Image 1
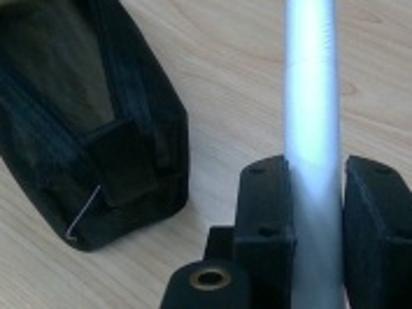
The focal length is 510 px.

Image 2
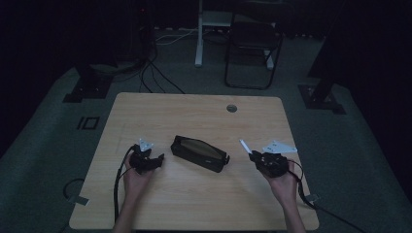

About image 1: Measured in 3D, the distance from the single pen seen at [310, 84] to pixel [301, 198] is 1.1 inches.
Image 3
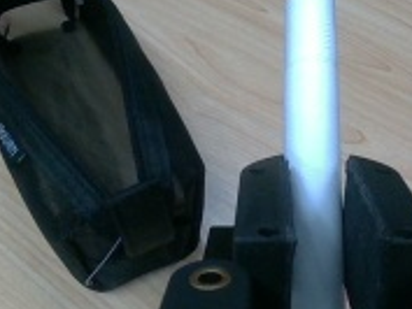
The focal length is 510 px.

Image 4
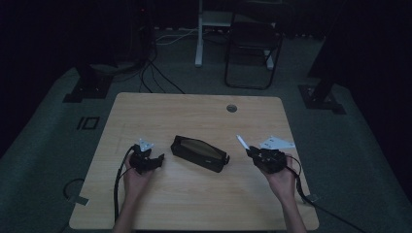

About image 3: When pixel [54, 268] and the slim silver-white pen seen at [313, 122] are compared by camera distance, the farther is pixel [54, 268].
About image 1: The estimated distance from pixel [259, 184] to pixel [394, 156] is 6.9 inches.
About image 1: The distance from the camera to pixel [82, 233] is 8.5 inches.
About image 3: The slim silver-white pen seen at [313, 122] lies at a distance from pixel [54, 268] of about 6.9 inches.
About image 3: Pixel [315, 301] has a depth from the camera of 3.7 inches.
